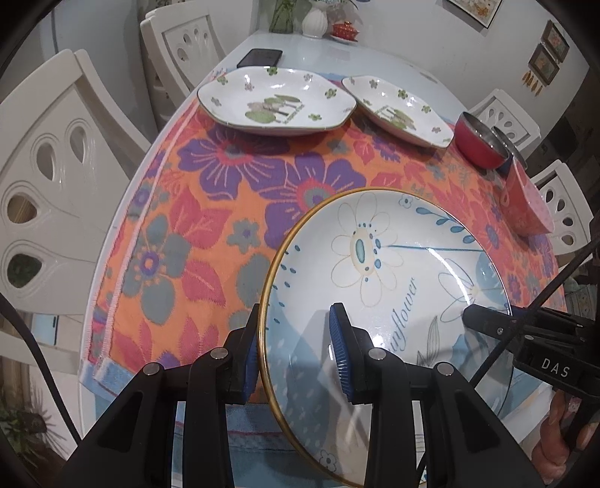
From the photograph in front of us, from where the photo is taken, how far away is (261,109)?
0.249 meters

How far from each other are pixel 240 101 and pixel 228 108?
0.026m

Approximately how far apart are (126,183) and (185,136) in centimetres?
15.2

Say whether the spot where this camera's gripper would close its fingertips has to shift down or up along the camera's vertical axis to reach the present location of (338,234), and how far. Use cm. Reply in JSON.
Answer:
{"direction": "up", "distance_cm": 4.5}

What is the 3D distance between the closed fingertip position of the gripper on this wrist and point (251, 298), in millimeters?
39

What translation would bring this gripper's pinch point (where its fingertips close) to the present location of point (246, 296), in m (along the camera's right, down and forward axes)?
(-0.034, -0.003, 0.023)

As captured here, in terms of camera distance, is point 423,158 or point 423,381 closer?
point 423,381

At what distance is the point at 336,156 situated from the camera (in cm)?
23.2

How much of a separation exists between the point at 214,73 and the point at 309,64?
0.703ft

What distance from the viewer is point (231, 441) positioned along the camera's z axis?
10.8cm

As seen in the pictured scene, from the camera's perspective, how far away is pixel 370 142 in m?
0.257

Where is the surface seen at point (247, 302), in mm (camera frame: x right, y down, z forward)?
(-34, 35, 152)

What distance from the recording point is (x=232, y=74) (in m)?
0.246

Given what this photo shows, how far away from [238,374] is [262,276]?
0.094 meters

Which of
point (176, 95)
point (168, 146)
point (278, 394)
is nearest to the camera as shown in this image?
point (278, 394)

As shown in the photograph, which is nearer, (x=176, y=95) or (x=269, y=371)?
(x=269, y=371)

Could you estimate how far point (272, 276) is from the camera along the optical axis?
11.0cm

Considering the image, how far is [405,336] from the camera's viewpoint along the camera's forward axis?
13.5 centimetres

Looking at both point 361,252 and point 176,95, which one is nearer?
point 361,252

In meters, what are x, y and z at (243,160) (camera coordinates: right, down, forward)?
(-0.052, -0.088, 0.208)

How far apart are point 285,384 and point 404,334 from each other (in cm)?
8.6

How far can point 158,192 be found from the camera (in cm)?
17.4

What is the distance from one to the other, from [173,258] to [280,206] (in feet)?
0.314

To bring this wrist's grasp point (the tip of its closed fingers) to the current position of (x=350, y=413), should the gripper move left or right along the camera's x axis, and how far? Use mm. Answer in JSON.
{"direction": "right", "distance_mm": 30}

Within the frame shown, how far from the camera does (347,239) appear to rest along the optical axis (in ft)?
0.488

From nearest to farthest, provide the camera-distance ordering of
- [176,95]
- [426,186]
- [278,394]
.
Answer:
1. [278,394]
2. [426,186]
3. [176,95]

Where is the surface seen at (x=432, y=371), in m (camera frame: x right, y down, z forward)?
(0.051, 0.046, 0.067)
